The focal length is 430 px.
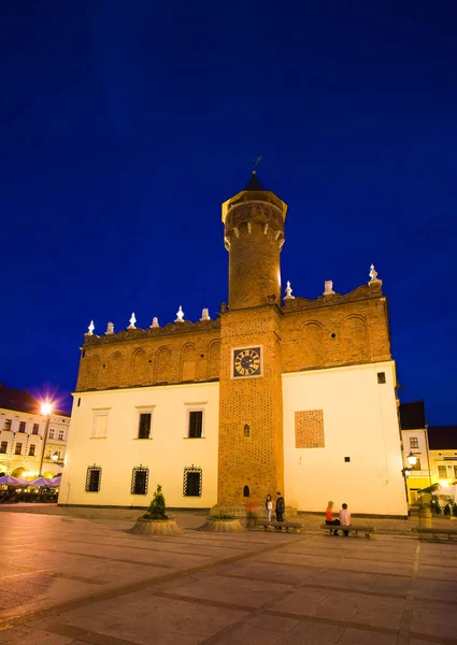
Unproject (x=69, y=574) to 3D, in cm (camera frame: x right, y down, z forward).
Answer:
(-269, 427, 733)

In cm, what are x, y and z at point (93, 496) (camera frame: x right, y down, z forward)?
(-889, 1140, 2844)

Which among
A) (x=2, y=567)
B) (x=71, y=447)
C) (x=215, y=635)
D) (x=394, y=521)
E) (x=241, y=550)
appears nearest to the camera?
(x=215, y=635)

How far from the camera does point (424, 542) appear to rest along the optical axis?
14852mm

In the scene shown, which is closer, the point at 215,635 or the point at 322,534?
the point at 215,635

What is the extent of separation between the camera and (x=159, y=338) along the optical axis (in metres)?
30.2

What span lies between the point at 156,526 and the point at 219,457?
30.8ft

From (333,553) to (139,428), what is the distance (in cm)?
1934

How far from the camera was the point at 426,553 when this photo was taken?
11.9 metres

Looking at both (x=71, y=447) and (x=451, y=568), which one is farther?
(x=71, y=447)

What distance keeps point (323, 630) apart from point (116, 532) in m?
11.8

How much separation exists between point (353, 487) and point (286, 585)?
52.3ft

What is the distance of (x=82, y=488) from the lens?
1140 inches

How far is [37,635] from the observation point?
442 centimetres

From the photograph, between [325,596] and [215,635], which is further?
[325,596]

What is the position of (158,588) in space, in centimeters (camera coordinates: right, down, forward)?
(-107, 409, 665)

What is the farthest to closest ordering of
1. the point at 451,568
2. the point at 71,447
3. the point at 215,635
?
1. the point at 71,447
2. the point at 451,568
3. the point at 215,635

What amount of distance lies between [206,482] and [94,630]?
21.3 metres

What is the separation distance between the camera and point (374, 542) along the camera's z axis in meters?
14.2

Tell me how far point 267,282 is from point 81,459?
17459 mm

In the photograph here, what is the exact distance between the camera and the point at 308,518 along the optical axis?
21.2 m

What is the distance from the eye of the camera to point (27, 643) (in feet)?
13.9

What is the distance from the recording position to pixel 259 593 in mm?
6480
